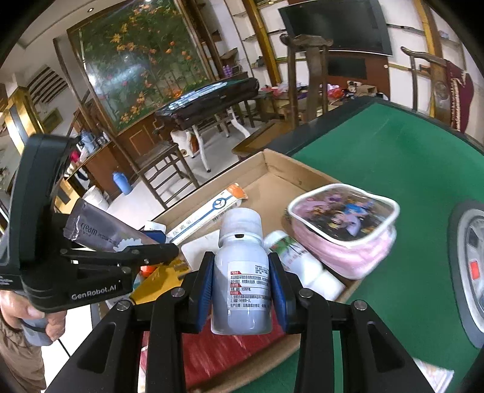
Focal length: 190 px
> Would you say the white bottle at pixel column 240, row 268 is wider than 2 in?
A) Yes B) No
B
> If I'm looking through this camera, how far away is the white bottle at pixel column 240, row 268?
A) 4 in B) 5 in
A
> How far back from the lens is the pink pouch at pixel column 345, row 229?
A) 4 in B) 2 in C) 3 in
A
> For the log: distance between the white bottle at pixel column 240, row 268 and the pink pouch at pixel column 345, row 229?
3 in
